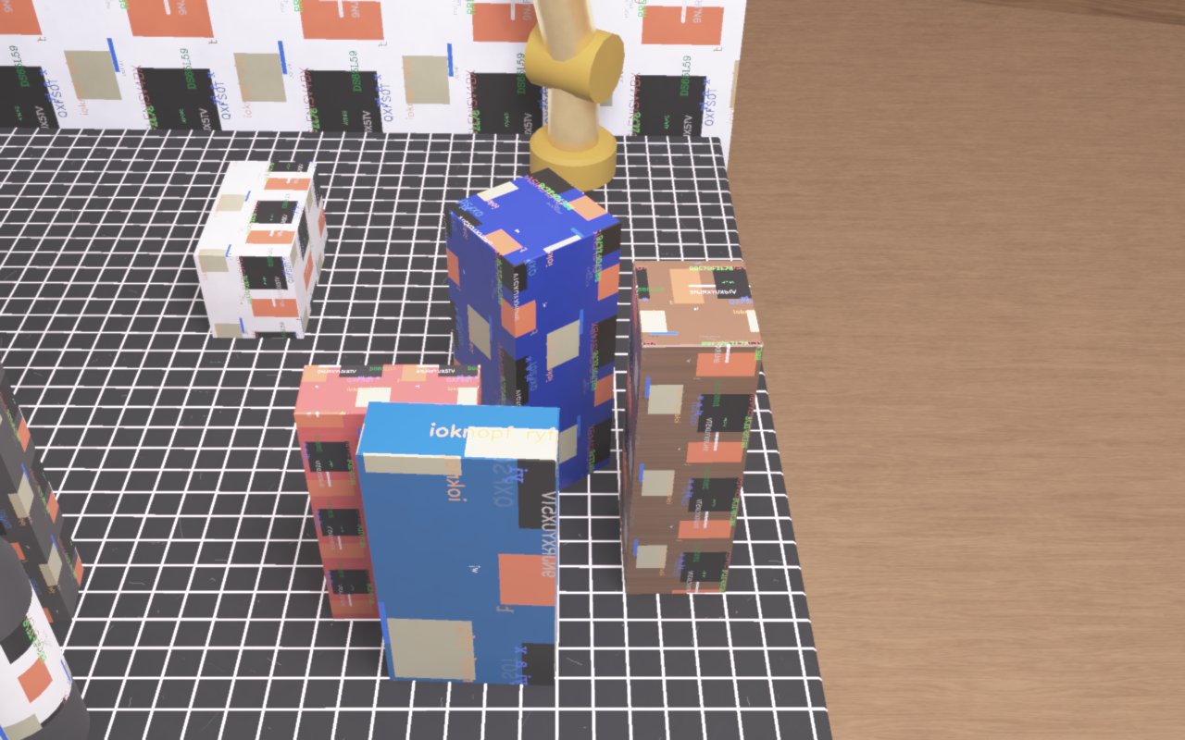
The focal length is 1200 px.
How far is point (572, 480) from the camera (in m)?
0.82
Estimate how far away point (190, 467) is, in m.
0.83
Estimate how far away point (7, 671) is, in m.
0.60
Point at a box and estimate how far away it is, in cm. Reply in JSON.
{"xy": [539, 306], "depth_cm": 70.4}
